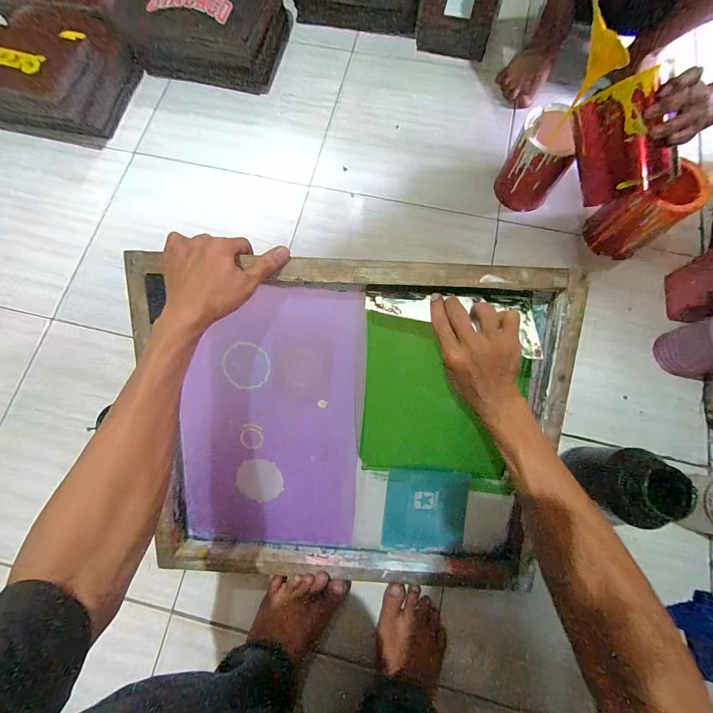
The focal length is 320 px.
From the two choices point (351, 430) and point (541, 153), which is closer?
point (351, 430)

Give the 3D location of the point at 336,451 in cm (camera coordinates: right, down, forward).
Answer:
(-2.9, 14.0, 46.7)

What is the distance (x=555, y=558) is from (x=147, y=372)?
42.0cm

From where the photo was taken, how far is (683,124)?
38.8cm

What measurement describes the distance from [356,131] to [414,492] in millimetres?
736

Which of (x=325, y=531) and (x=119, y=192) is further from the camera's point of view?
(x=119, y=192)

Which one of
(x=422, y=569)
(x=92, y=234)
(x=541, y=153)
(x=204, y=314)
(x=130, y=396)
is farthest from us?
(x=92, y=234)

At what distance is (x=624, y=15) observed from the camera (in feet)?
2.134

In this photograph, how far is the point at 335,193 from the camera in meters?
0.680

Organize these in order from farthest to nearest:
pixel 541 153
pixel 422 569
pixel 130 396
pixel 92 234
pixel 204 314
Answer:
pixel 92 234 > pixel 541 153 > pixel 422 569 > pixel 204 314 > pixel 130 396

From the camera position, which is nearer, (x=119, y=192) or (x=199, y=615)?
(x=199, y=615)

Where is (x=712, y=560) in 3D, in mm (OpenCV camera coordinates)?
(550, 317, 484)

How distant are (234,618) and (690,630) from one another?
2.235ft

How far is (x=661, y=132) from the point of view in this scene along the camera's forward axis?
1.295 feet

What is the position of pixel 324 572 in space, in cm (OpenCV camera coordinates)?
(-4.5, 31.5, 46.3)

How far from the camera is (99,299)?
0.691m

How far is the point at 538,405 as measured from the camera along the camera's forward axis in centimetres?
41.9

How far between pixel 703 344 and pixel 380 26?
958 mm

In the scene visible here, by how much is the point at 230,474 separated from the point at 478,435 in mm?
367

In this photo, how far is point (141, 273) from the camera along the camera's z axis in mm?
394

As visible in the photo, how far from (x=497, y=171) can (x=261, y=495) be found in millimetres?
754

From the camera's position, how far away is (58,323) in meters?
0.610

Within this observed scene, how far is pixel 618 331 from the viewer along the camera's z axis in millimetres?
592
